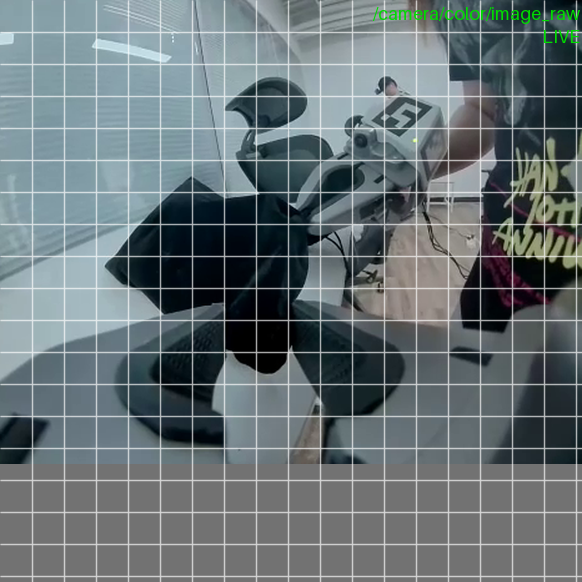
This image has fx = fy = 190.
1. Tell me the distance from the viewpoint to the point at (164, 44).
About 0.424 metres
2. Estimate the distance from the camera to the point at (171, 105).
About 0.540 metres
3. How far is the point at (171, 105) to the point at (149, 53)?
About 0.237 metres
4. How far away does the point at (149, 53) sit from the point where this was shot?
About 0.384 metres
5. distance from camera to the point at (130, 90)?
About 0.374 metres
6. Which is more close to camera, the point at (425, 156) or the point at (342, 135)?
The point at (425, 156)
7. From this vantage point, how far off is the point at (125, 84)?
About 0.350 metres
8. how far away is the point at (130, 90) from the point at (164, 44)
About 0.300 metres
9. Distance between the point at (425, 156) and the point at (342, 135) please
About 2.769 metres
